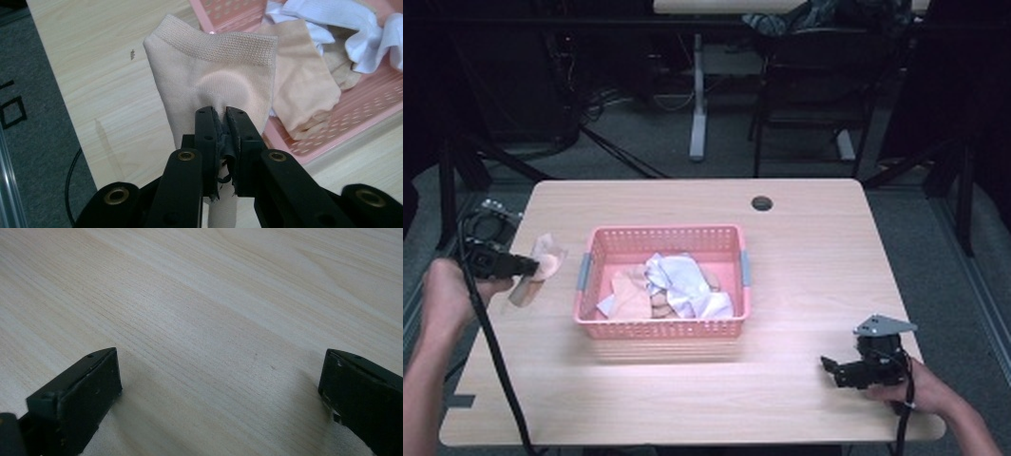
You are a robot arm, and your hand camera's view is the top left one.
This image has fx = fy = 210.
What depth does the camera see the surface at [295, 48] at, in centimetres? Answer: 24.6 cm
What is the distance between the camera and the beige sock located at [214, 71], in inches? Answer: 5.4 in
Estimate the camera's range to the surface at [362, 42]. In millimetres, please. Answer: 257 mm
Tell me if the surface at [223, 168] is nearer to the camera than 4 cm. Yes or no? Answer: No
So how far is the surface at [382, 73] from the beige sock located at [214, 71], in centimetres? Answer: 28.0 cm
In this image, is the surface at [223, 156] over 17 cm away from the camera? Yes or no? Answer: No
